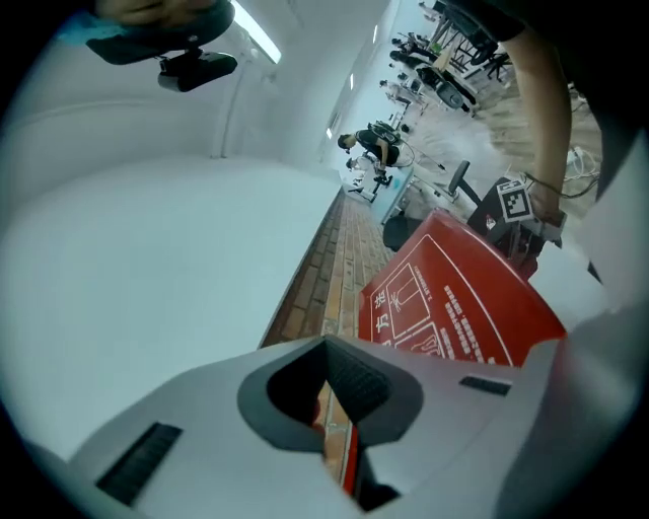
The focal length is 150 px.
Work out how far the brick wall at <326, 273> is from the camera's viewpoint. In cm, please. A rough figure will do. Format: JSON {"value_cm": 69}
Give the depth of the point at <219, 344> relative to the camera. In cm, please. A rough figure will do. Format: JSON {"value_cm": 20}
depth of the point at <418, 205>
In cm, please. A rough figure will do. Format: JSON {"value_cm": 243}
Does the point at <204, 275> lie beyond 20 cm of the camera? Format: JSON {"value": true}
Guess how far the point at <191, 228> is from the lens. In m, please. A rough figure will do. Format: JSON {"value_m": 0.38}
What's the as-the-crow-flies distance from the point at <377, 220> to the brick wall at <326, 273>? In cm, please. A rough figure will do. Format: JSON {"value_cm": 168}
